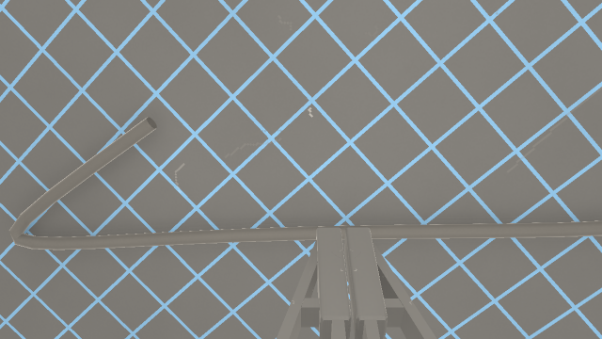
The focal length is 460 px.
In a straight line, how far is the spot at pixel (298, 185) from the fingertips? No need to be exact. Write numbers in words.
=> Six centimetres
how far left-right is the spot at pixel (60, 326) relative to the hand
No need to be exact. Write numbers in words.
=> Eleven centimetres left
How far to the left or right of where the gripper is pointing is the spot at pixel (437, 324)? No need to be exact. Write numbers in words.
=> Four centimetres right
